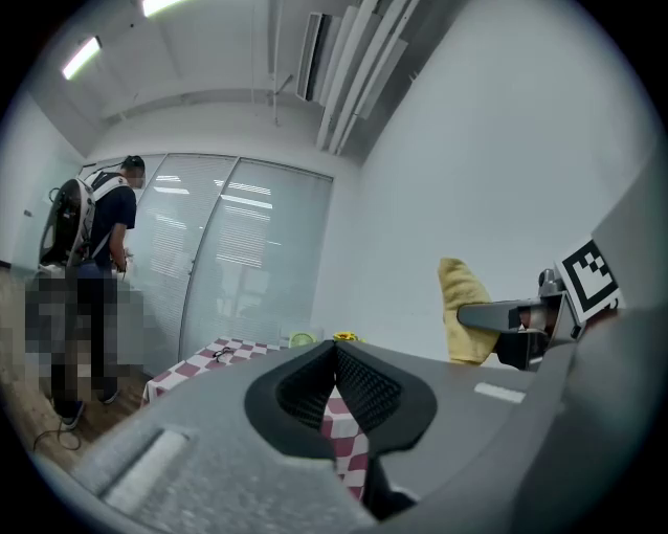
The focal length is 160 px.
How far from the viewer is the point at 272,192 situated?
140.8cm

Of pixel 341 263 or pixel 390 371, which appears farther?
pixel 341 263

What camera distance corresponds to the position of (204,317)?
105.3 centimetres

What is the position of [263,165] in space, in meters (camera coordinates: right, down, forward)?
(-0.753, -1.079, 1.432)

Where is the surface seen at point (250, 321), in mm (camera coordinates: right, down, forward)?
(-667, 443, 1148)

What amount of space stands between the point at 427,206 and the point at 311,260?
100.4 centimetres

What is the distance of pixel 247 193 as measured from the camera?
1338mm

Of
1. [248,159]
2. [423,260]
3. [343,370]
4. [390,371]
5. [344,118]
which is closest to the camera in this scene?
[390,371]

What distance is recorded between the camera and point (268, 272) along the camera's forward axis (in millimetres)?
1261

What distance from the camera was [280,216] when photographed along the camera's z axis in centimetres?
138.2

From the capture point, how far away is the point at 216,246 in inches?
46.43

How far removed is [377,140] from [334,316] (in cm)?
183.9

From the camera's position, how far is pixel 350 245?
147.8cm

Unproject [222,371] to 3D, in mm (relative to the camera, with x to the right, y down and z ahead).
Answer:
(-54, 51, 59)

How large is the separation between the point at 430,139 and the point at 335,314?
4.485 feet

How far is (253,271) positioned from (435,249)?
4.134 feet

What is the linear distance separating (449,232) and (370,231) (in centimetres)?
70.5

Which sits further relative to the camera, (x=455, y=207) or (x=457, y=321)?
(x=455, y=207)

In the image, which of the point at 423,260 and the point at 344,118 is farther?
the point at 344,118

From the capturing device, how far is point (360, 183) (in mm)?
1645

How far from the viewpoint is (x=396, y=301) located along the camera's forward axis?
27.25 inches

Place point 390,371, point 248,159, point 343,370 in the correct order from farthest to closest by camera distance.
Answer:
point 248,159
point 343,370
point 390,371

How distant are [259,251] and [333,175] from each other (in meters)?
1.133
